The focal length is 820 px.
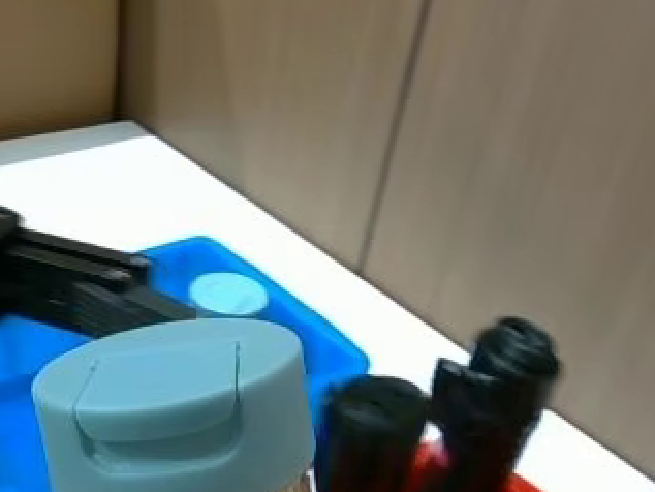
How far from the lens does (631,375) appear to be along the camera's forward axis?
1.860 feet

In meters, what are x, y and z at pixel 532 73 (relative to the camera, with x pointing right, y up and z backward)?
(0.131, 0.111, -0.578)

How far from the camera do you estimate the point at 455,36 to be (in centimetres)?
61.4

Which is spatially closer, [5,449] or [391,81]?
[5,449]

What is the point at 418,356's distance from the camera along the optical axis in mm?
643

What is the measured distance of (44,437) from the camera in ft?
0.41

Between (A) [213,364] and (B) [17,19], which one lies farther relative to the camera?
(B) [17,19]

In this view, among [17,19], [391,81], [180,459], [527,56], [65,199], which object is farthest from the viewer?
[17,19]

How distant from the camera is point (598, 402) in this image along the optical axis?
23.17 inches

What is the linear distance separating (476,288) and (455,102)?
0.14 metres

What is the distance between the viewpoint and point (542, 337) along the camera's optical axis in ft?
1.24

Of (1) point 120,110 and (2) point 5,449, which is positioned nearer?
(2) point 5,449

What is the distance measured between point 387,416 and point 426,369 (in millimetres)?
331

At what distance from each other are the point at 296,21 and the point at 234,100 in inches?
4.53

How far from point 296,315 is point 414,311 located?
7.47 inches

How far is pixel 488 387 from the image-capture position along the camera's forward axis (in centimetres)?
37.4

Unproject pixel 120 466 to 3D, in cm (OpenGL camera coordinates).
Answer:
(-3.1, -3.3, -11.6)

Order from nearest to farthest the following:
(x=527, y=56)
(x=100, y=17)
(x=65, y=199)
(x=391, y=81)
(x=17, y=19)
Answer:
(x=527, y=56)
(x=391, y=81)
(x=65, y=199)
(x=17, y=19)
(x=100, y=17)

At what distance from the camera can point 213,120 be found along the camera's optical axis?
83.8 cm

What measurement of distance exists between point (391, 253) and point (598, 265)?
0.18 metres

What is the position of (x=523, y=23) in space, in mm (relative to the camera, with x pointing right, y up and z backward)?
(124, 142, -575)

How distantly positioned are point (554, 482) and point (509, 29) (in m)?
0.30

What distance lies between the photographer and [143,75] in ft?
2.98
